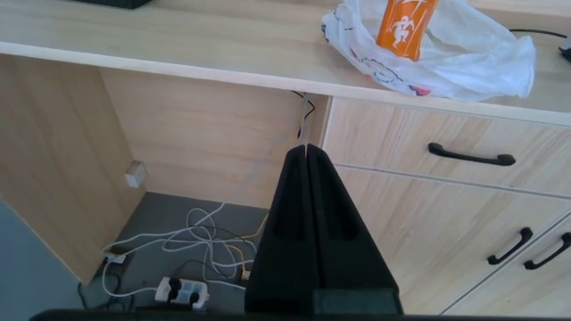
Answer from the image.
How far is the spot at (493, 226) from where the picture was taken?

Estimated at 58.7 cm.

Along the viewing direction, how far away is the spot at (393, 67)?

Estimated at 36.1 cm.

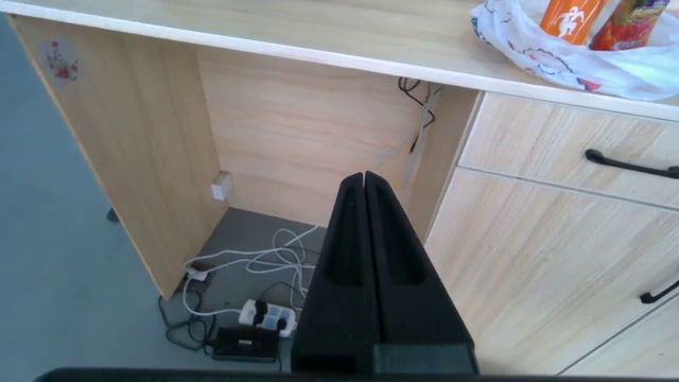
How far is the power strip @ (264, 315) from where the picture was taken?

Estimated at 118.5 cm.

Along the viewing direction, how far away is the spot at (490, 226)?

Estimated at 64.8 cm.

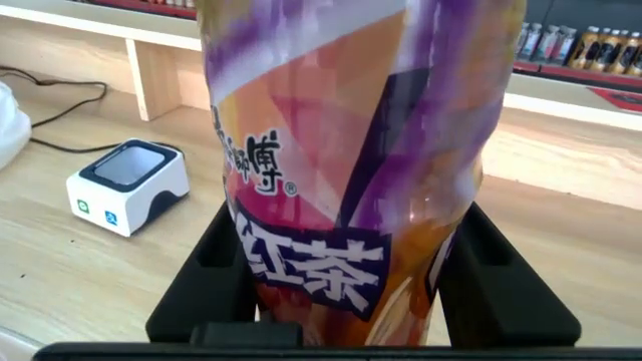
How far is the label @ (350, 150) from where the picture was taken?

Estimated at 5.8 cm.

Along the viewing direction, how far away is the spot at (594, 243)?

Estimated at 45.6 cm.

